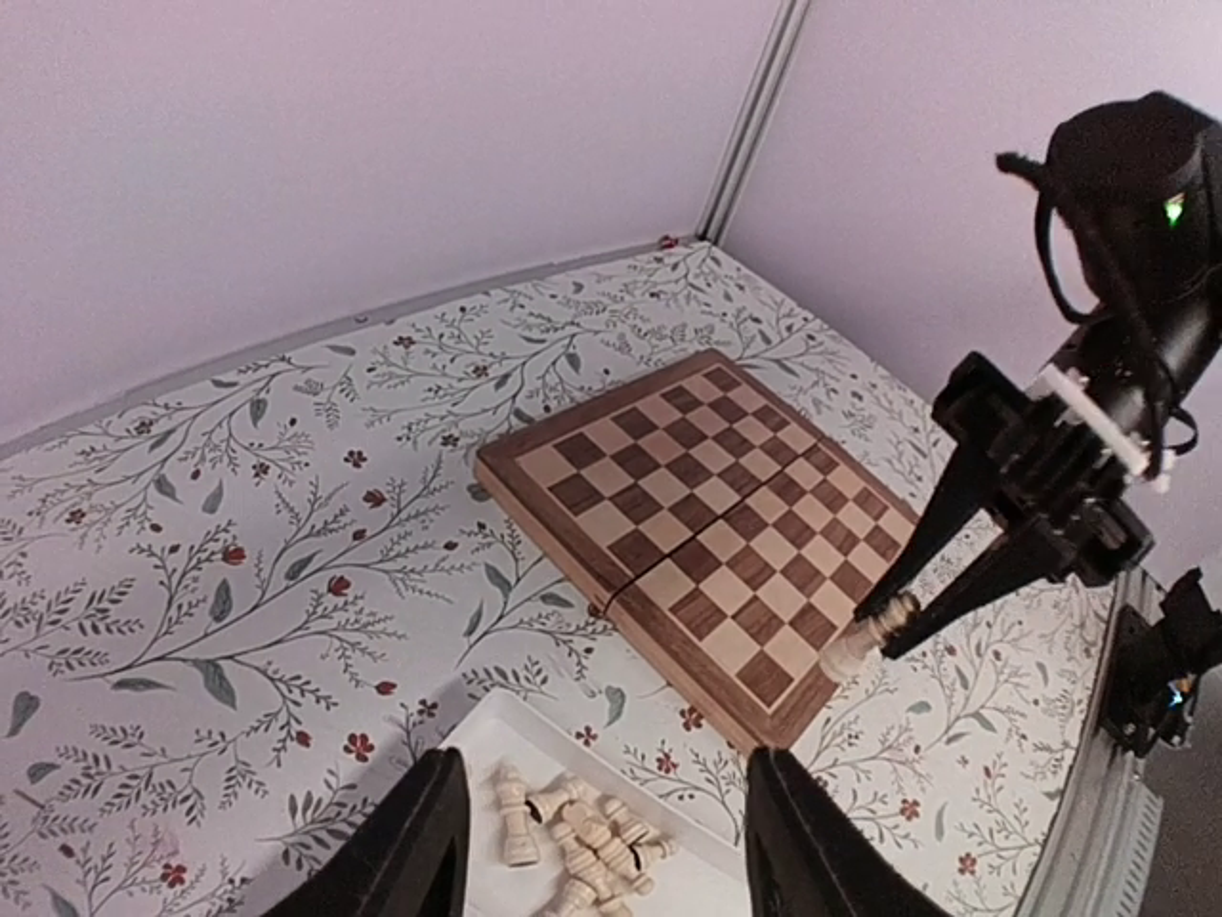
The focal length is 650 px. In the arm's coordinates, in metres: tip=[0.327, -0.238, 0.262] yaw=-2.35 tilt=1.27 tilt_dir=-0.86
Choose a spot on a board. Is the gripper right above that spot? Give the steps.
Board: pixel (711, 524)
Spot straight below the gripper: (471, 913)
Gap right in the picture: about 0.138 m
Gap up in the picture: about 0.266 m
Picture right, in the arm's axes = (cos(yaw), sin(yaw)) = (cos(-2.35), sin(-2.35)) = (-0.703, -0.711)
Picture up, in the arm's axes = (-sin(yaw), cos(yaw)) = (0.711, -0.703)
Move = gap right * picture right + gap up * picture up = 0.138 * (-0.703, -0.711) + 0.266 * (0.711, -0.703) = (0.092, -0.285) m
Goal = tip + move = (0.327, -0.238) + (0.092, -0.285) = (0.419, -0.523) m
Distance to move = sqrt(0.092^2 + (-0.285)^2) = 0.299 m
Lined up (within 0.02 m)? 0.299 >= 0.02, so no
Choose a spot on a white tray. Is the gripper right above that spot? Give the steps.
White tray: pixel (701, 879)
Spot straight below the gripper: (471, 913)
Gap right in the picture: about 0.124 m
Gap up in the picture: about 0.025 m
Picture right, in the arm's axes = (cos(yaw), sin(yaw)) = (cos(-2.35), sin(-2.35)) = (-0.703, -0.711)
Picture up, in the arm's axes = (-sin(yaw), cos(yaw)) = (0.711, -0.703)
Move = gap right * picture right + gap up * picture up = 0.124 * (-0.703, -0.711) + 0.025 * (0.711, -0.703) = (-0.069, -0.106) m
Goal = tip + move = (0.327, -0.238) + (-0.069, -0.106) = (0.258, -0.344) m
Distance to move = sqrt((-0.069)^2 + (-0.106)^2) = 0.126 m
Lined up (within 0.02 m)? 0.126 >= 0.02, so no
